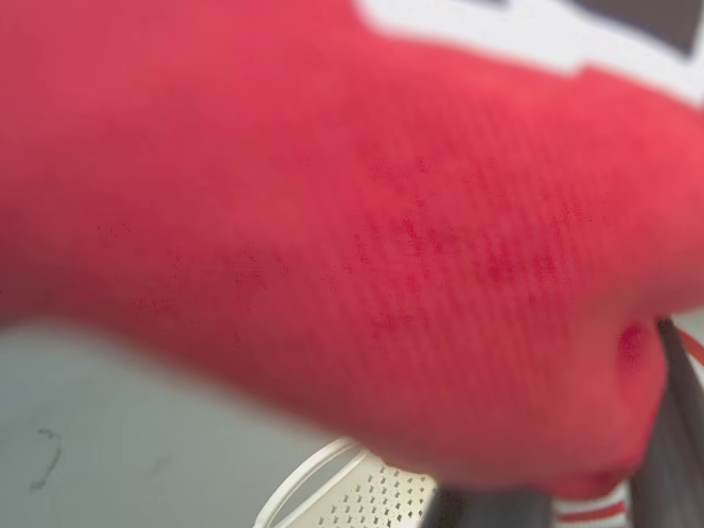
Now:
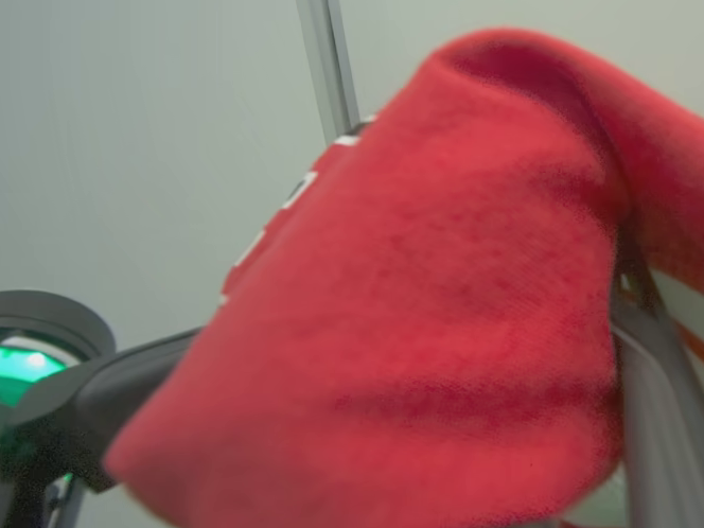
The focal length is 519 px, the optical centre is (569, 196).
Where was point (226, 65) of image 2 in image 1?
out of view
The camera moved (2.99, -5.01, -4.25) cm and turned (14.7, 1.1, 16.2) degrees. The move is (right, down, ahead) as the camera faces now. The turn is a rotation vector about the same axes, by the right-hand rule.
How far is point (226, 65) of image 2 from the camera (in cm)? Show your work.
Same point in image 1: out of view, so can't triangulate
Estimated depth ≈ 76.4 cm
